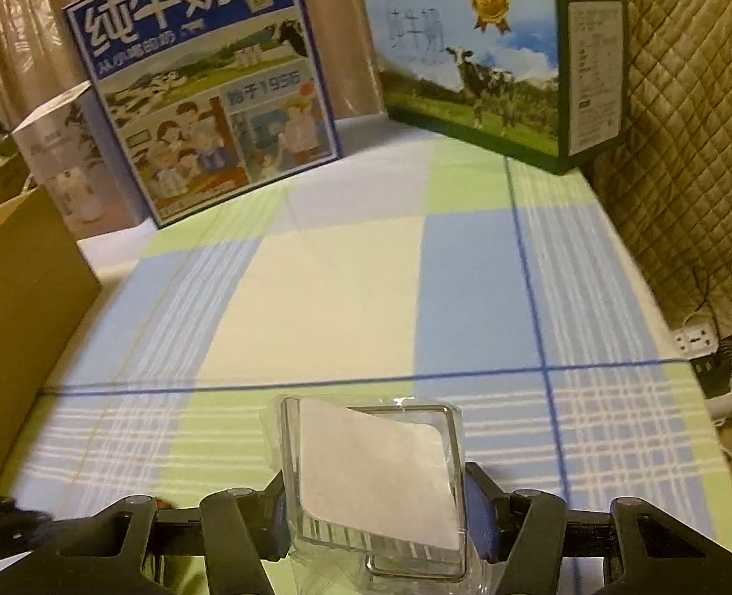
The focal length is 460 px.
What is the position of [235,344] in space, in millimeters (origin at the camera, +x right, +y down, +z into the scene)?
(-90, 31, 311)

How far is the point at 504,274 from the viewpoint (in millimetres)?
308

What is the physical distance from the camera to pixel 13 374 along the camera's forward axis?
0.293 meters

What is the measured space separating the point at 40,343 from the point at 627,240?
2.301 ft

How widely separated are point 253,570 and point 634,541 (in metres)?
0.064

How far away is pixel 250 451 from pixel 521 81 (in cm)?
36.7

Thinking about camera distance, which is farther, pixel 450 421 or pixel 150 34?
pixel 150 34

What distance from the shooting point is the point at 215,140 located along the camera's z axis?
445 mm

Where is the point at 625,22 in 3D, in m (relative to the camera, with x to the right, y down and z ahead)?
(0.241, -0.277, 0.340)

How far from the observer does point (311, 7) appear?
3.948 feet

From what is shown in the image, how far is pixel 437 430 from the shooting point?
0.449 feet

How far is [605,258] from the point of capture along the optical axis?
0.988ft

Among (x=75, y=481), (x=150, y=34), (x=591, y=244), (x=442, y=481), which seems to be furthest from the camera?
(x=150, y=34)

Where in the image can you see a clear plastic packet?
(378, 490)

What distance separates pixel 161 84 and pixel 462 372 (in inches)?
15.05

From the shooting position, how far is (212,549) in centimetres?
6.7

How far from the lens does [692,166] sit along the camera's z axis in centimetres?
50.3

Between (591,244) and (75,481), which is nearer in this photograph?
(75,481)

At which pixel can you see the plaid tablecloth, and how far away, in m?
[322, 279], 0.344 m
